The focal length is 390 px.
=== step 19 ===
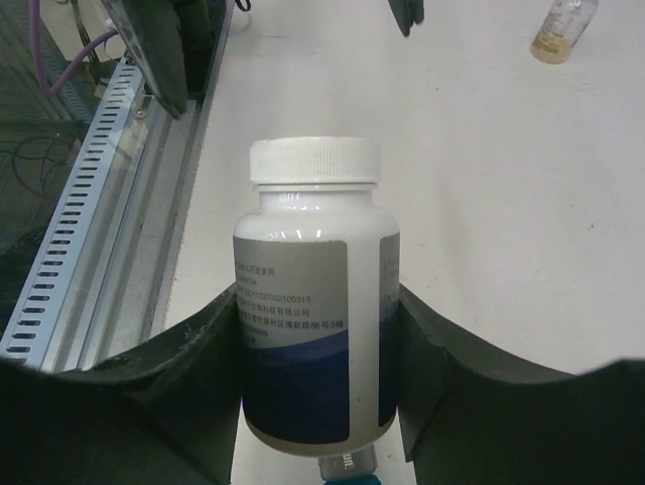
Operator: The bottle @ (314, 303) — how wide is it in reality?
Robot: 1.8in
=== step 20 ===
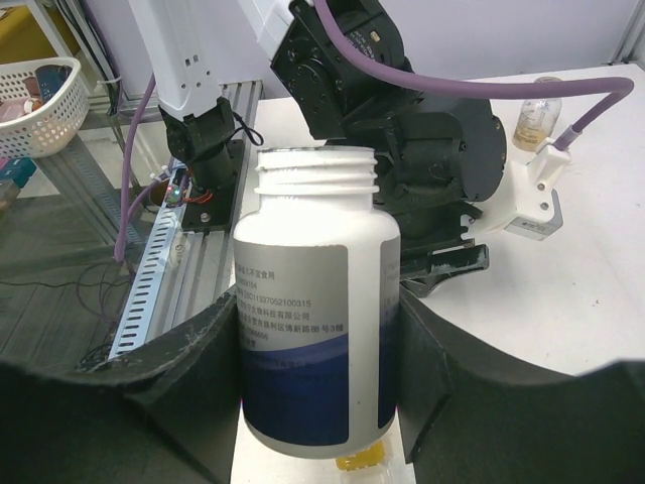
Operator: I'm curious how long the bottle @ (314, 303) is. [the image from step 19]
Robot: 3.4in
